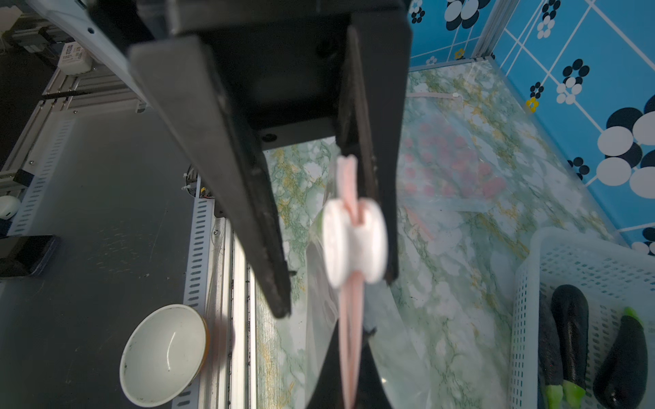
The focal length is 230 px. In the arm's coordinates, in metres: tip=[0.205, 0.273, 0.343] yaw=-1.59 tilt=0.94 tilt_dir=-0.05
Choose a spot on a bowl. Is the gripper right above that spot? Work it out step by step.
Bowl: at (163, 354)
Where the gripper would land: (333, 327)
Offset right in the picture ≈ -0.274 m
Offset up in the picture ≈ -0.038 m
Picture right, in the arm's axes = (cos(yaw), sin(yaw)) = (cos(-1.59), sin(-1.59)) = (-0.019, -1.000)
Picture up, in the arm's axes = (-sin(yaw), cos(yaw)) = (1.000, -0.019)
Move = offset right * picture right + offset up * picture up = -0.274 * (-0.019, -1.000) + (-0.038) * (1.000, -0.019) = (-0.033, 0.275) m
New position = tip + move = (0.205, 0.273) + (-0.033, 0.275) = (0.172, 0.548) m
Distance to move = sqrt((-0.033)^2 + 0.275^2) = 0.277 m
Lined up (within 0.02 m)? 0.277 >= 0.02, so no
